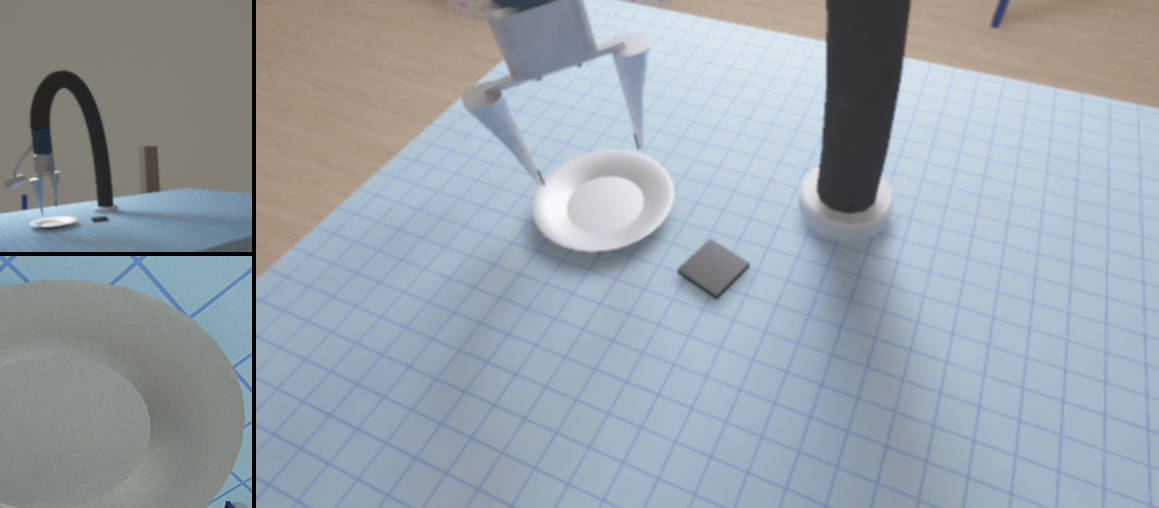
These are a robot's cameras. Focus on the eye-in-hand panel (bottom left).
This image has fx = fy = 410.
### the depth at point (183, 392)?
151 mm

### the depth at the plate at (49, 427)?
155 mm

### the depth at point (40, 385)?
144 mm

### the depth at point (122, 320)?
127 mm

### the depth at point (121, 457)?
172 mm

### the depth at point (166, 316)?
128 mm

